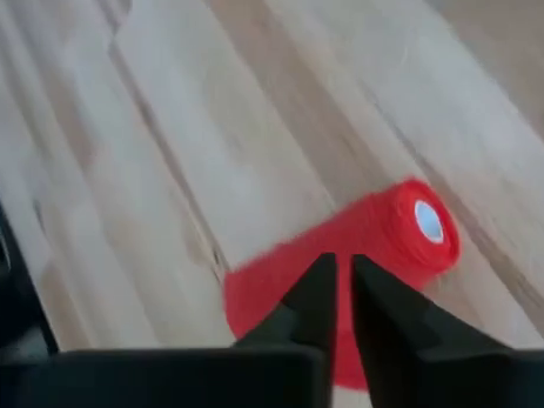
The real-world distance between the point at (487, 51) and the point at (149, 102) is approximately 20.9 cm.
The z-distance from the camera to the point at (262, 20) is 20.8 cm.
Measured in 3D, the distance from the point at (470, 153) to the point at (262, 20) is 13.1 cm.
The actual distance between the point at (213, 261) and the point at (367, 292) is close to 17.4 cm.
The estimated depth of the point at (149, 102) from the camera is 26.7 cm.
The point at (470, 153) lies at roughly 15.1 cm from the camera.
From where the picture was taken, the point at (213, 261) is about 24.4 cm away.
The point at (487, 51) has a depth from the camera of 14.4 cm.
